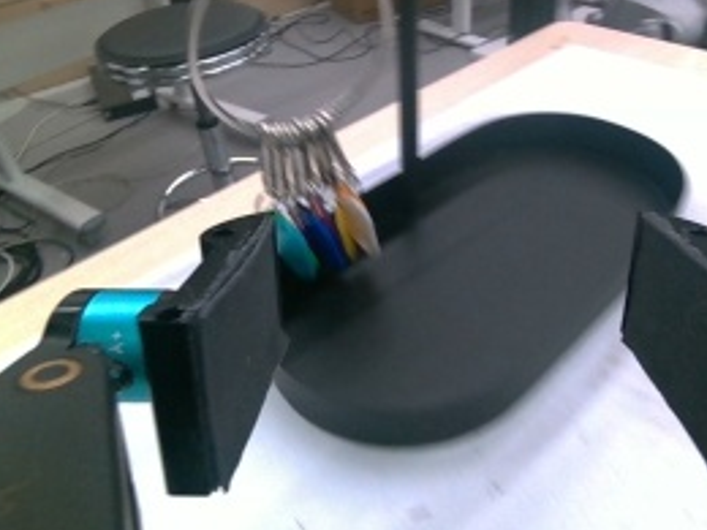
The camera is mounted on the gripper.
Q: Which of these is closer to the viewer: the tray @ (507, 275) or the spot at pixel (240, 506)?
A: spot at pixel (240, 506)
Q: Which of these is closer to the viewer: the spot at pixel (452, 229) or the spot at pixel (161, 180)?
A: spot at pixel (452, 229)
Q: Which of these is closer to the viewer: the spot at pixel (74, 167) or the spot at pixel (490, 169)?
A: spot at pixel (490, 169)
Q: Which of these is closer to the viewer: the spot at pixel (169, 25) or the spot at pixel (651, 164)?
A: spot at pixel (651, 164)
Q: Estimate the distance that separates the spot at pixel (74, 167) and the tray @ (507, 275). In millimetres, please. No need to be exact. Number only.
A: 1714
